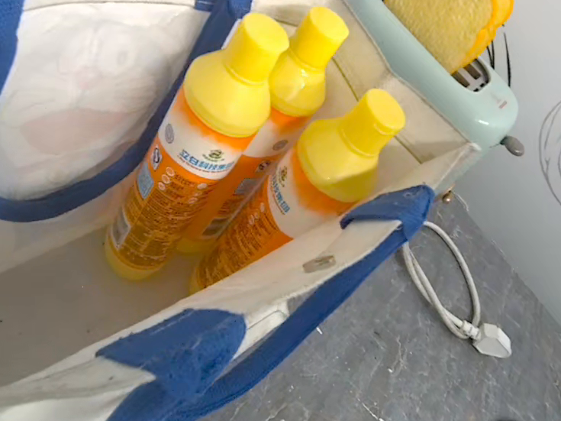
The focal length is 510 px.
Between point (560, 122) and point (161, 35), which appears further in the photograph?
point (560, 122)

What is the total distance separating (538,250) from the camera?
75.1 cm

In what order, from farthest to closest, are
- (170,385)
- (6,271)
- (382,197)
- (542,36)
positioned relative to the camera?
(542,36)
(6,271)
(382,197)
(170,385)

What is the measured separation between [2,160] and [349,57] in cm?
22.6

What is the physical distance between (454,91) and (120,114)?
0.351 meters

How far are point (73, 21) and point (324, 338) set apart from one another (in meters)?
0.346

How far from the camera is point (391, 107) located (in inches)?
11.59

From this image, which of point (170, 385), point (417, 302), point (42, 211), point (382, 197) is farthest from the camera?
point (417, 302)

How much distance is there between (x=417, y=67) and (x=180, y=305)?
0.415 metres

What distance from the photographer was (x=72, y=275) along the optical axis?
391mm

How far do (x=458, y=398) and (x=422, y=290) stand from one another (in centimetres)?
10.4

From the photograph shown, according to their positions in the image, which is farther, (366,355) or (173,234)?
(366,355)

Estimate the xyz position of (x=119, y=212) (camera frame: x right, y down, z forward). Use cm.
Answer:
(-12.4, 0.1, 38.4)

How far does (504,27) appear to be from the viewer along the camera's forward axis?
675 millimetres

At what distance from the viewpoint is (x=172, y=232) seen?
0.371 metres

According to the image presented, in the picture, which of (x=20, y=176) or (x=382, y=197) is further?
(x=20, y=176)

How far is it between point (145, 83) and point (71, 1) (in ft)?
0.271

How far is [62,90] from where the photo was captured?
292 mm

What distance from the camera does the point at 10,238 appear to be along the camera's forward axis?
13.35 inches

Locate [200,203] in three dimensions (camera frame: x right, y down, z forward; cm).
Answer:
(-5.6, -0.5, 34.7)

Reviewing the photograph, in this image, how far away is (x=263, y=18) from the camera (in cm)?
27.0

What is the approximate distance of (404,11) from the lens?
55.2 cm

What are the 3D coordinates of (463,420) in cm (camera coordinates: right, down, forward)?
(17.6, 18.8, 53.8)
